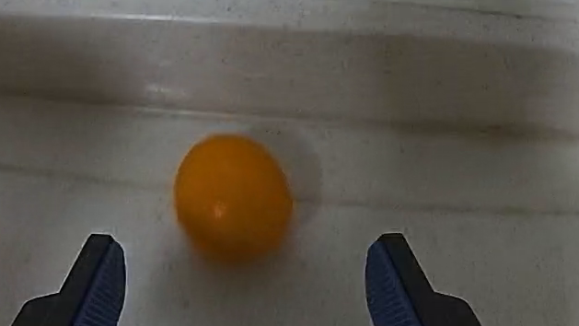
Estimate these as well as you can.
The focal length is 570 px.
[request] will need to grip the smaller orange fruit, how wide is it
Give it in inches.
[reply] 1.3
